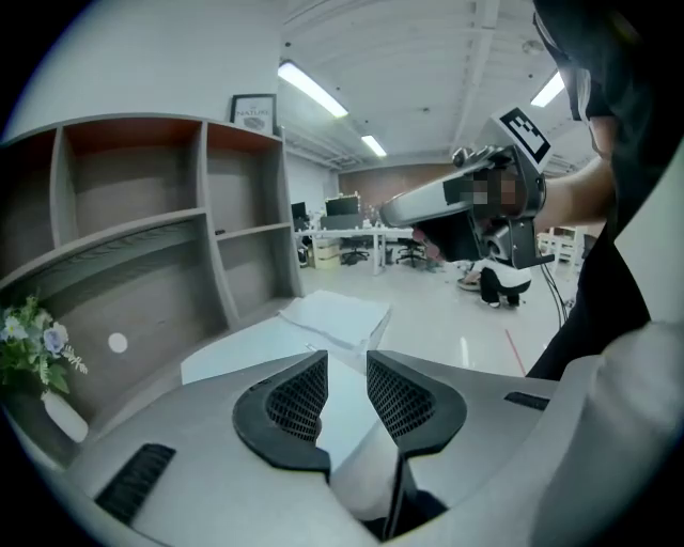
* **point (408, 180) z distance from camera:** 417 centimeters
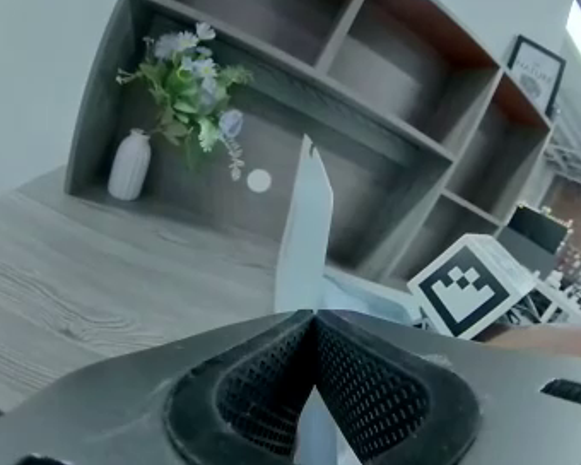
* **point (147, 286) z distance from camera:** 32 centimeters
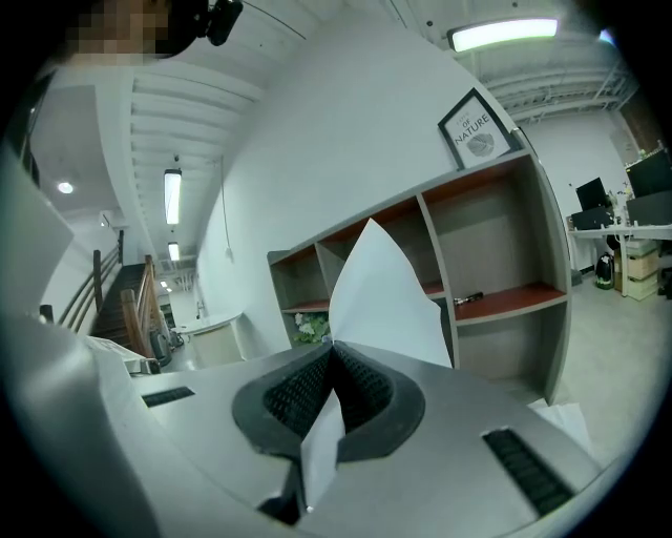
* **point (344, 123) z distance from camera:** 49 centimeters
